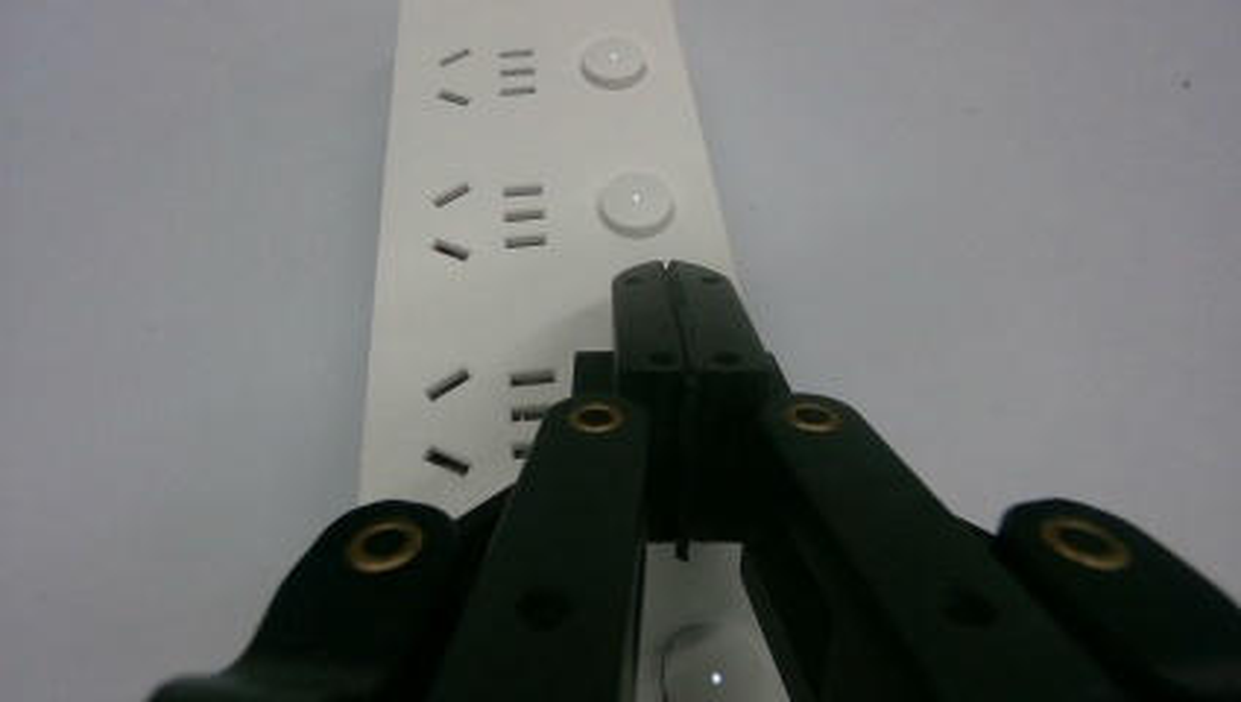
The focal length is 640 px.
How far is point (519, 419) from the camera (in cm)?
10.6
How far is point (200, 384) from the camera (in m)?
0.14
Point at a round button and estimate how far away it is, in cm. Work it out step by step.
Location: (613, 59)
Edges: (583, 64), (645, 64)
Size in pixels = 645 − 583 = 62 px
Actual size ≈ 1.4 cm
Distance from the camera = focal length × actual size / size in pixels = 640 × 1.4 / 62 = 14.5 cm
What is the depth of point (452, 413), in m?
0.10
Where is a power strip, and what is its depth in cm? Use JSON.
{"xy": [548, 188], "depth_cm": 12.8}
